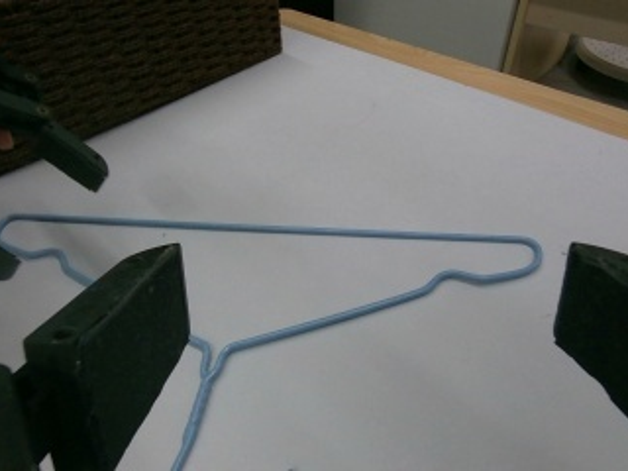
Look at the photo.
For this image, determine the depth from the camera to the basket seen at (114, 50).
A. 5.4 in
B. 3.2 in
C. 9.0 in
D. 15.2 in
D
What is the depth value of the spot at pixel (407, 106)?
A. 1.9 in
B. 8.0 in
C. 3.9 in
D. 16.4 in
D
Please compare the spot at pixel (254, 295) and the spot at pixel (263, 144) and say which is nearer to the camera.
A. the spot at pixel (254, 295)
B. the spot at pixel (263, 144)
A
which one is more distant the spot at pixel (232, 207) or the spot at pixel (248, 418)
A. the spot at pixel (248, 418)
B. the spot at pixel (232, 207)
B
